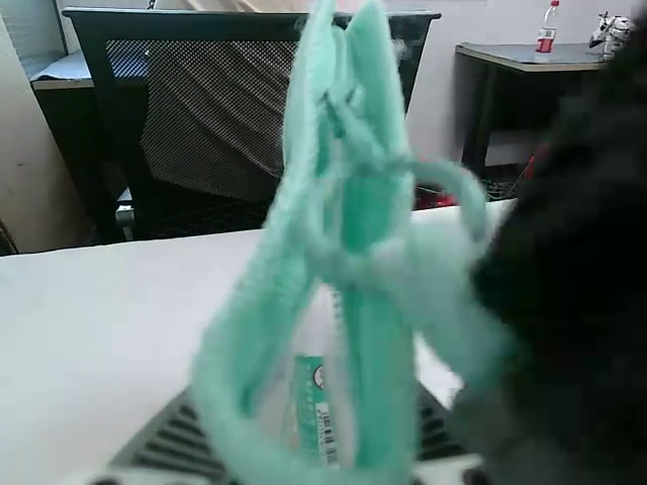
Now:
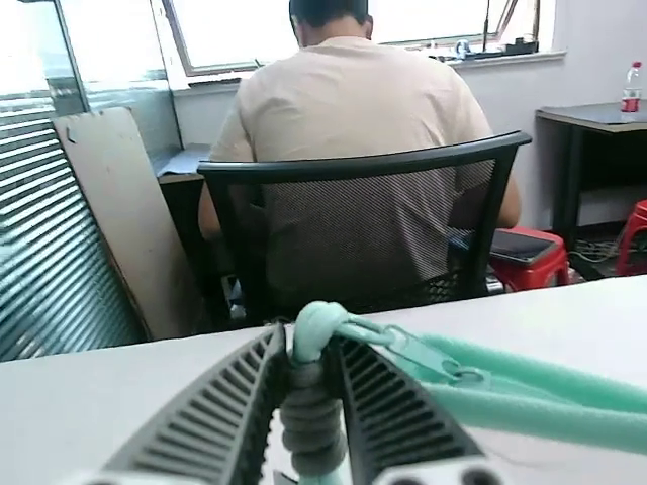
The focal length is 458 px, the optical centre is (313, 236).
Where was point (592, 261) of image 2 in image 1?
[494, 198]
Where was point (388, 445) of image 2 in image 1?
on the gripper
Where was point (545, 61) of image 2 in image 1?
out of view
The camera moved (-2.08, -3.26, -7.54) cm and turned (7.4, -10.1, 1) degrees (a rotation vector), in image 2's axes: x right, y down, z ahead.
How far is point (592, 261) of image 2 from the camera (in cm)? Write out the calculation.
Match in image 1: (494, 198)
Lens distortion: small
With the camera's turn undone = (494, 198) rotated by (-7.4, 10.1, -1) degrees = (595, 252)
Shift in y = 252 − 261 = -9 px, too small to triangulate
Estimated depth ≈ 195.7 cm
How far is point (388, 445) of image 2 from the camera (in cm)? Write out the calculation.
Match in image 1: it moves with the camera, so can't triangulate
Estimated depth ≈ 8.5 cm
